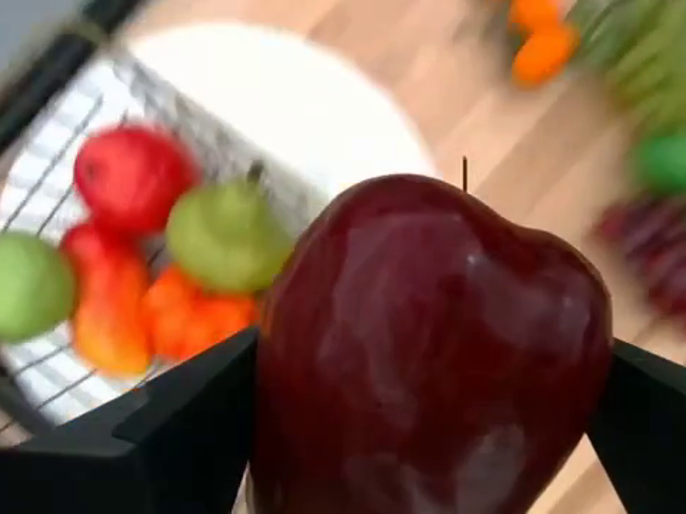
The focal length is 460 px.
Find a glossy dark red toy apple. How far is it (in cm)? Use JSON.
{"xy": [436, 347], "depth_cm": 7.1}
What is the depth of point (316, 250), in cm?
7.9
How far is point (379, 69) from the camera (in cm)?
38.0
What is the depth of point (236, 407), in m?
0.08
